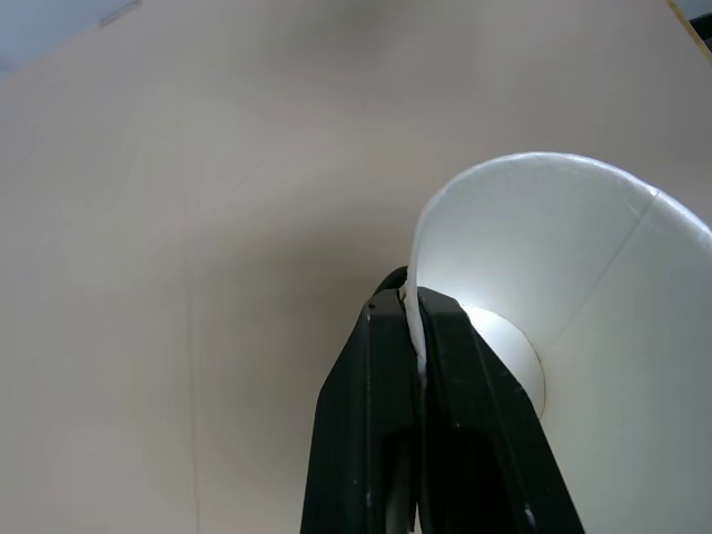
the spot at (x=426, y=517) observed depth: 66 millimetres
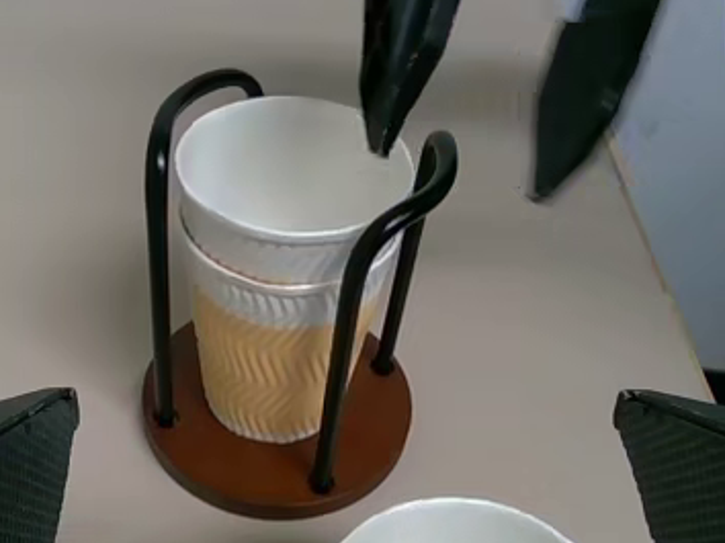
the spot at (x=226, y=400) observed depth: 279 millimetres
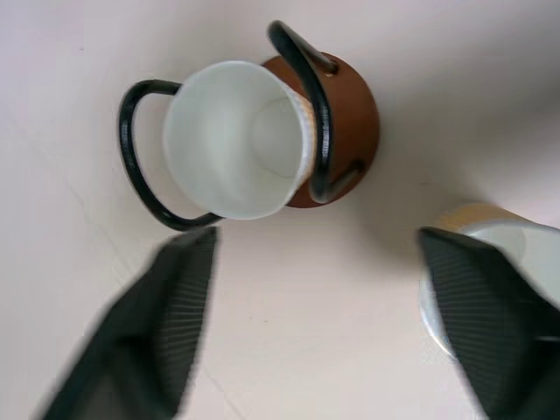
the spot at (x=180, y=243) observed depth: 84 millimetres
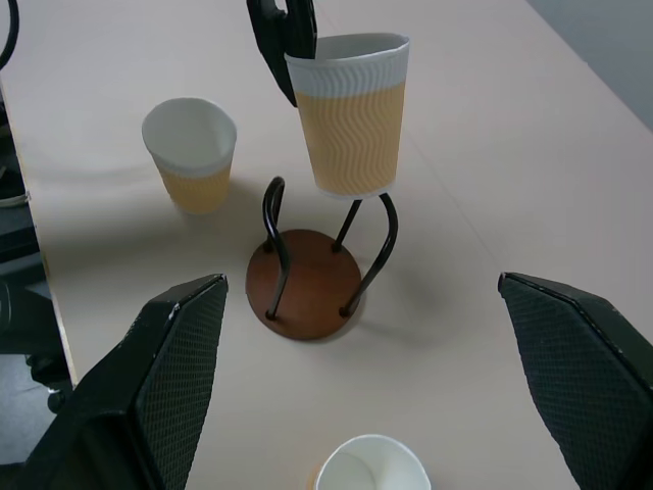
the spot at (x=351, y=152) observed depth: 234 millimetres
